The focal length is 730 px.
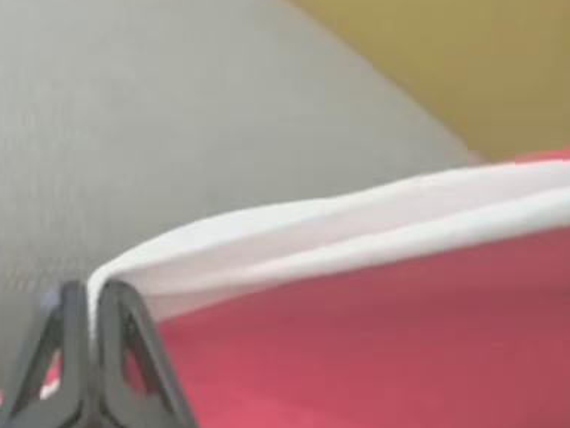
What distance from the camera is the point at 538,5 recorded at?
69.7 cm

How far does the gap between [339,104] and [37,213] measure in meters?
0.31

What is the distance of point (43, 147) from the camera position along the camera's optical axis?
0.47 m

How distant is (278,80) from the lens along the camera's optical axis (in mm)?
654

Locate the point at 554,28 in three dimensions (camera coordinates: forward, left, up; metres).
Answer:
(0.684, -0.217, 0.153)

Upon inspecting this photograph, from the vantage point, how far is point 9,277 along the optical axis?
399 mm

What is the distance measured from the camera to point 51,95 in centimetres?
52.1

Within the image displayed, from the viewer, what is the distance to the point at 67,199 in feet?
1.45

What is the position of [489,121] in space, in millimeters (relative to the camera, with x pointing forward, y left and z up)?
(739, -180, 84)

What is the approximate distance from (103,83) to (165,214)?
149 millimetres

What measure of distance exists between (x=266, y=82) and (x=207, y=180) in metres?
0.17

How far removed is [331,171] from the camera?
1.843 ft

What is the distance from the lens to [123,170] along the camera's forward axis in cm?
48.0

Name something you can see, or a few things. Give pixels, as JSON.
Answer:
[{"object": "white band", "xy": [503, 226]}]
